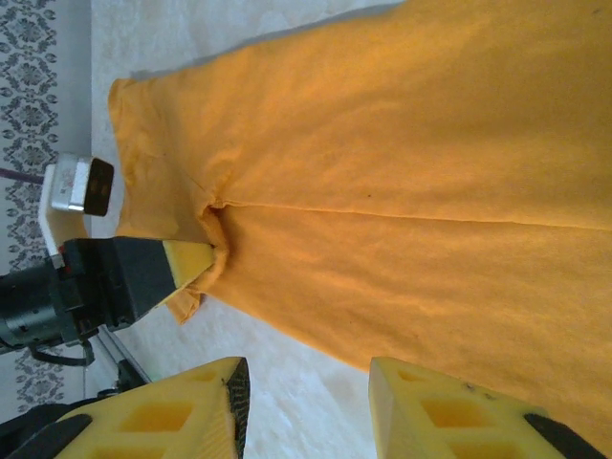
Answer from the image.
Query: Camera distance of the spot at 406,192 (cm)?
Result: 19.0
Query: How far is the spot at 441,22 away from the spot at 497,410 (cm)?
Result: 16.7
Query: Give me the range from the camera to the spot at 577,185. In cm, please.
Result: 14.0
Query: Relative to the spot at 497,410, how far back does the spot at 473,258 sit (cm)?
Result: 10.7
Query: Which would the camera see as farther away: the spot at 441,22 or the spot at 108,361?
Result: spot at 108,361
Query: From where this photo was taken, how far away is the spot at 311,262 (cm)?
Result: 24.5
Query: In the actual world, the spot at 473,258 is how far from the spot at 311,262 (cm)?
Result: 10.4
